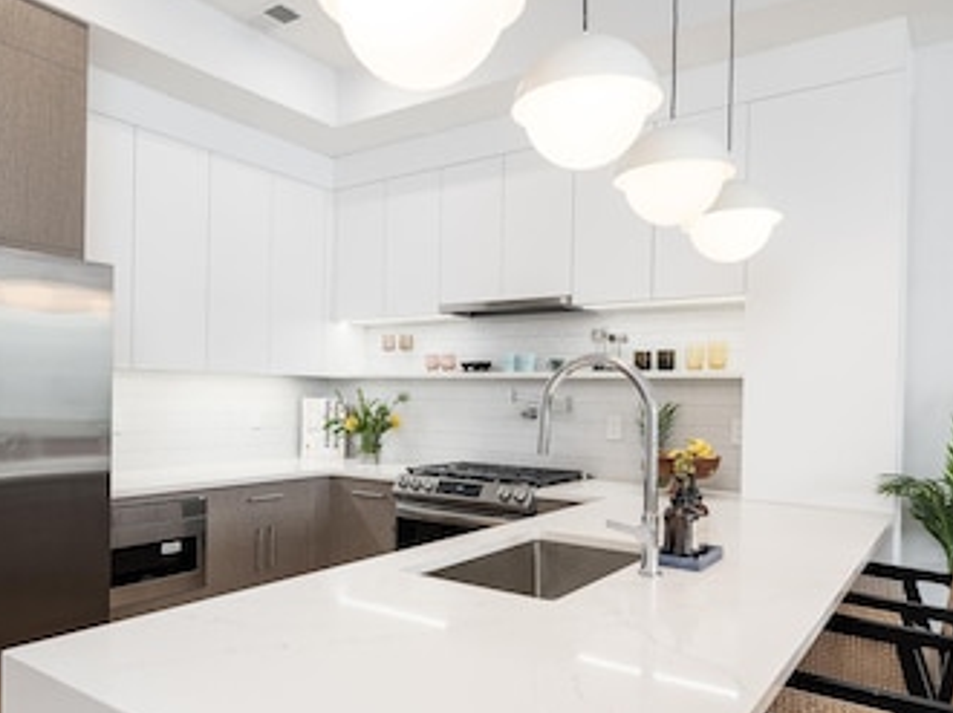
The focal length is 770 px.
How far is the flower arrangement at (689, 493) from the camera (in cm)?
188.8
